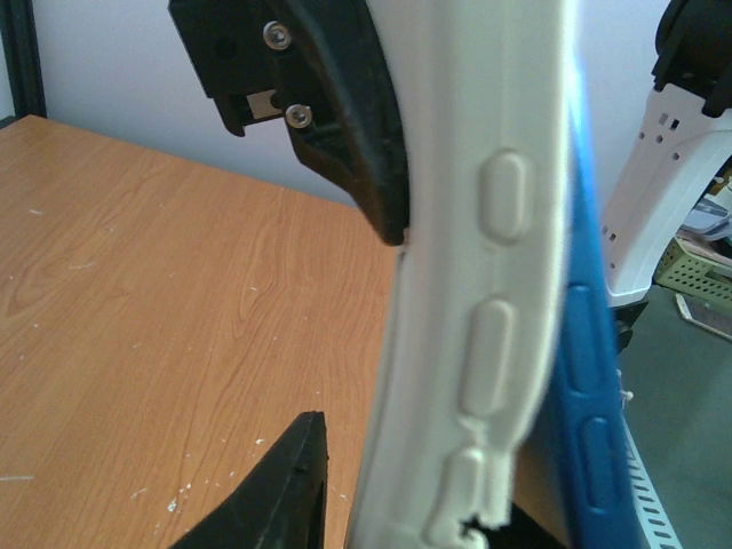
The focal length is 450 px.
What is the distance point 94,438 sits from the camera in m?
0.335

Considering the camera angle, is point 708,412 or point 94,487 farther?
point 708,412

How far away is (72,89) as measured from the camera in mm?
659

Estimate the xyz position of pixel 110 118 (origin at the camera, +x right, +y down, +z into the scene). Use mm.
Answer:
(-387, -242, 681)

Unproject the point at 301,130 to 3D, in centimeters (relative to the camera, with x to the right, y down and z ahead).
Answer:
(-1.6, -3.9, 11.9)

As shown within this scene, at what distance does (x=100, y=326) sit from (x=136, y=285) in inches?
2.46

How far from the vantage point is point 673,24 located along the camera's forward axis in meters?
0.315

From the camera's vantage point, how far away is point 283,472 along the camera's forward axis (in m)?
0.067

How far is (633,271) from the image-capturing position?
1.331 ft

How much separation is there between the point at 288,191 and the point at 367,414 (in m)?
0.391

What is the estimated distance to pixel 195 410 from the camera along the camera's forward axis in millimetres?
377

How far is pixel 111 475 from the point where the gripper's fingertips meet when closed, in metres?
0.309

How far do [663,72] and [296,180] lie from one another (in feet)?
1.690

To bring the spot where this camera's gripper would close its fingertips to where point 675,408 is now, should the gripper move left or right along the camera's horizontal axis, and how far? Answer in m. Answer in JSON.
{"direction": "right", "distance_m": 0.401}

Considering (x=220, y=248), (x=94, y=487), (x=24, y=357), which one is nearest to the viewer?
(x=94, y=487)

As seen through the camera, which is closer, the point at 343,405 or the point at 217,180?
the point at 343,405

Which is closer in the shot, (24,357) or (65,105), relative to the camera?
(24,357)

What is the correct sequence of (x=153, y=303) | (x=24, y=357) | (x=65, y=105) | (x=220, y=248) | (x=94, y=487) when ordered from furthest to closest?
1. (x=65, y=105)
2. (x=220, y=248)
3. (x=153, y=303)
4. (x=24, y=357)
5. (x=94, y=487)

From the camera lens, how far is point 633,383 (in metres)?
0.580

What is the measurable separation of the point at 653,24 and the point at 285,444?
0.741 metres

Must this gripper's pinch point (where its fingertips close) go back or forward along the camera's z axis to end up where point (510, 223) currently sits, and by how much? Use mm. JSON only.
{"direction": "back", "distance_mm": 53}

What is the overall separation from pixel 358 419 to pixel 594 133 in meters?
0.561

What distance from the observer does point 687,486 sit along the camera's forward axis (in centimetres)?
47.4

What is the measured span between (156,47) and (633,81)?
2.213 feet

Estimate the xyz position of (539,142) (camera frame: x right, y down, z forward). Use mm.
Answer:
(16, -12, 40)

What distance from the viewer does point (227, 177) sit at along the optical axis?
2.191 ft

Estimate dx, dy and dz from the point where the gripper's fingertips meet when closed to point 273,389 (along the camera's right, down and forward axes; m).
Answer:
(-0.084, 0.071, 0.321)
